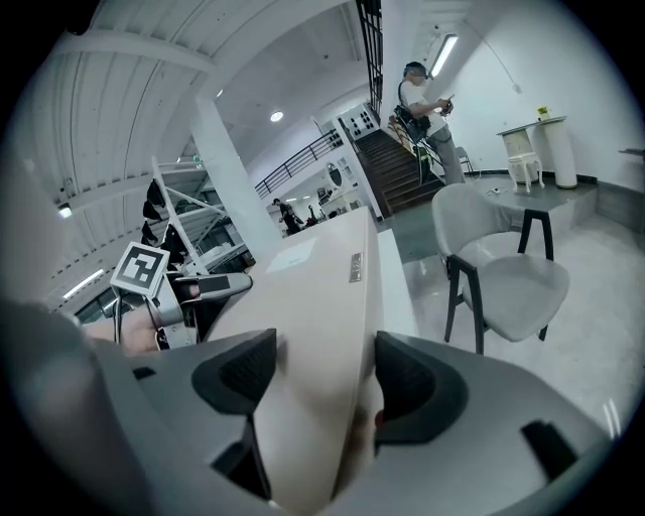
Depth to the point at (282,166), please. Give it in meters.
6.42 m.

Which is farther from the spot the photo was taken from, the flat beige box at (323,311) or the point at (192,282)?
The point at (192,282).

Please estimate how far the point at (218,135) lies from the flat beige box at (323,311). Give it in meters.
1.81 m.

